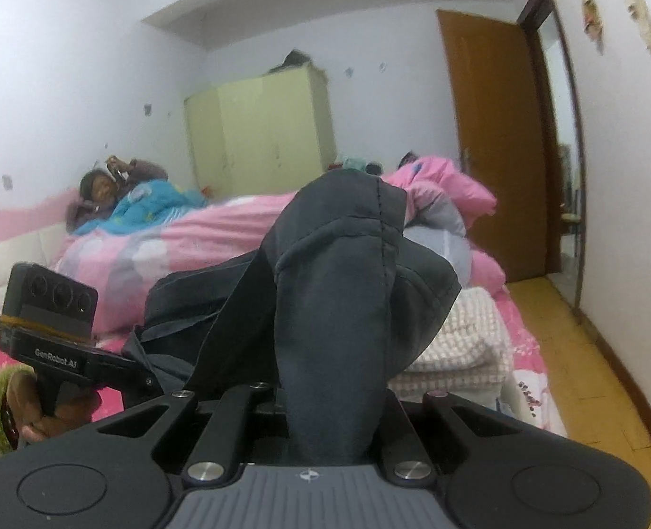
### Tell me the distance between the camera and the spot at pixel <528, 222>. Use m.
2.10 m

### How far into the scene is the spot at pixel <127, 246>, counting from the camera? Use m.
0.94 m

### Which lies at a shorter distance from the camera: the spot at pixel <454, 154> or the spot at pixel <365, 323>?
the spot at pixel <365, 323>

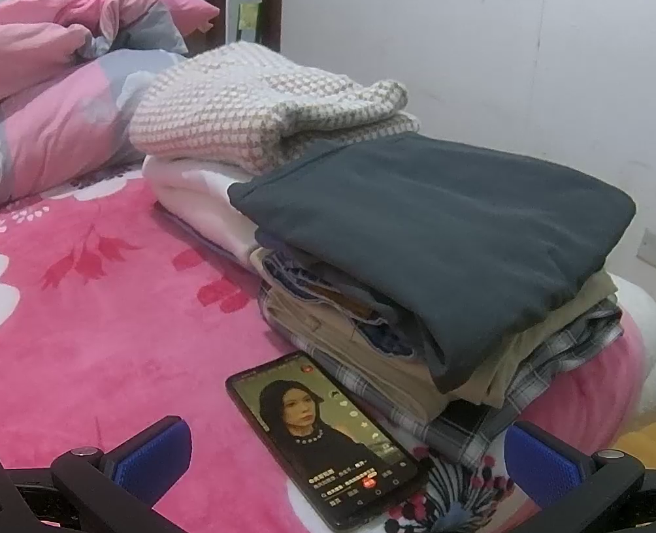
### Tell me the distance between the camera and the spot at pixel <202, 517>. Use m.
0.24 m

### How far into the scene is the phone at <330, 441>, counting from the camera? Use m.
0.28 m

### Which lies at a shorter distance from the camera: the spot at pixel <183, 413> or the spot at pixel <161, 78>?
the spot at pixel <183, 413>

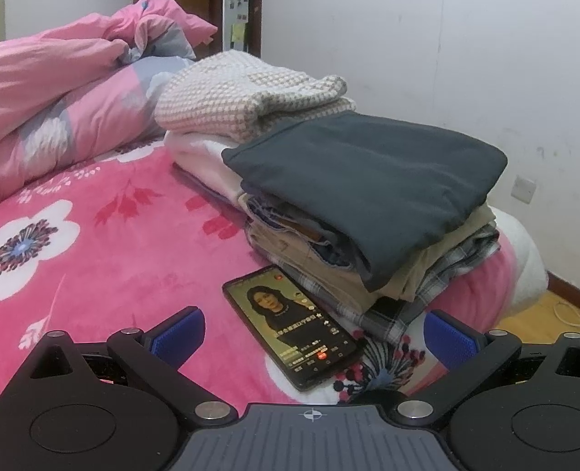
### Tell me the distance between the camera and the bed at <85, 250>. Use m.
0.40 m

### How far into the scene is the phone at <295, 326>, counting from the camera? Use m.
0.29 m

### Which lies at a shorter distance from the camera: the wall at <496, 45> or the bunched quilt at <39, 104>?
the bunched quilt

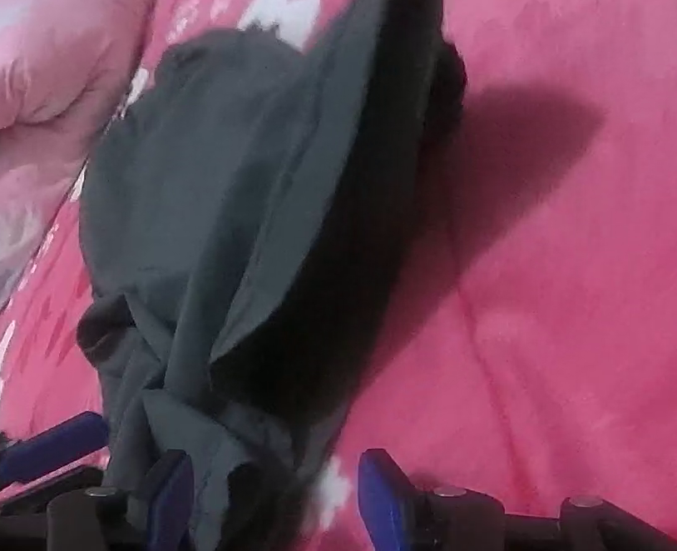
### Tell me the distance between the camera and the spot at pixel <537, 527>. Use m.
0.09 m

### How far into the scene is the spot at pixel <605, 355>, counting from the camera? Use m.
0.14 m

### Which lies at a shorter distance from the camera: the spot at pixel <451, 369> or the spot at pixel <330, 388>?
the spot at pixel <451, 369>

